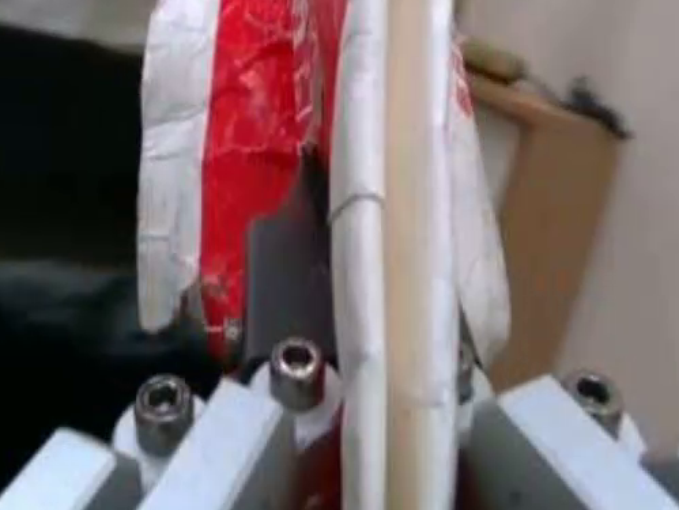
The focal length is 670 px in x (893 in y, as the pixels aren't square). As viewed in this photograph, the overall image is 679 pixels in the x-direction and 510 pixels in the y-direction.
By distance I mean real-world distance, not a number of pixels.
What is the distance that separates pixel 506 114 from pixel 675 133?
0.354m

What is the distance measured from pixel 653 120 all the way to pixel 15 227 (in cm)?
90.0

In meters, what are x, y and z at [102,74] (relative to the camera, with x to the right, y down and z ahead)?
(-0.332, -0.190, 0.892)

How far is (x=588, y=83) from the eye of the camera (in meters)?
0.998

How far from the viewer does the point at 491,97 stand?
718 mm

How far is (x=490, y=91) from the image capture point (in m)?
0.722

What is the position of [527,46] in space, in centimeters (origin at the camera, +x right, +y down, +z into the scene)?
(28.8, -24.3, 105.3)

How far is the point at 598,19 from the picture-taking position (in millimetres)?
987

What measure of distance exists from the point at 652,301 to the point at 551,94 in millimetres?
262

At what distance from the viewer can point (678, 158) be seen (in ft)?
3.051

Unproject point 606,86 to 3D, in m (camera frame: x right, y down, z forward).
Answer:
(0.377, -0.182, 0.983)

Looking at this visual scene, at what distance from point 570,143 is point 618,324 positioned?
0.276 m

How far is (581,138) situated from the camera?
815 mm

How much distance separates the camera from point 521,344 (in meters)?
0.897

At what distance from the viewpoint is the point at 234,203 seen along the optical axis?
0.448 ft

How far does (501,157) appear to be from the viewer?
0.716 m

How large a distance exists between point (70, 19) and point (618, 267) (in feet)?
2.521
